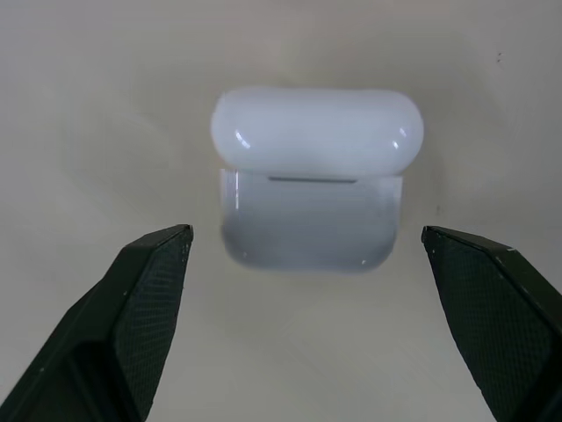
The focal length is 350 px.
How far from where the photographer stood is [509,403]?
0.06 meters

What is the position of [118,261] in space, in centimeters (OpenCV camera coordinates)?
(-3.3, 1.0, 7.0)

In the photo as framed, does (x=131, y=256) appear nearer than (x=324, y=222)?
Yes

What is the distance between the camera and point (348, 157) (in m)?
0.09

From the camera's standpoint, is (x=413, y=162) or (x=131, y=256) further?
(x=413, y=162)

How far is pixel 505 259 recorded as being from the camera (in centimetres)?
7.0

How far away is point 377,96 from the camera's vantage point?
0.287 ft

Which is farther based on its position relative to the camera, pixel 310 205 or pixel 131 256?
pixel 310 205

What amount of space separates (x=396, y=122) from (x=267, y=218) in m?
0.04

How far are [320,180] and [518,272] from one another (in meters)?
0.05

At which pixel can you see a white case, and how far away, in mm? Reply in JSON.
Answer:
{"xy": [312, 180], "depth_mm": 94}

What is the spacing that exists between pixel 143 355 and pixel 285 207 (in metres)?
0.05

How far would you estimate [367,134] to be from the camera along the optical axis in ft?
0.29

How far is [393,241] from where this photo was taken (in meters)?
0.09

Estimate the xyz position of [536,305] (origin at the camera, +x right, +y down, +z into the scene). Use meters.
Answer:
(0.046, 0.016, 0.060)

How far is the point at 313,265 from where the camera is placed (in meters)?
0.10

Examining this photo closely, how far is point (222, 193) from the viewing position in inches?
3.85
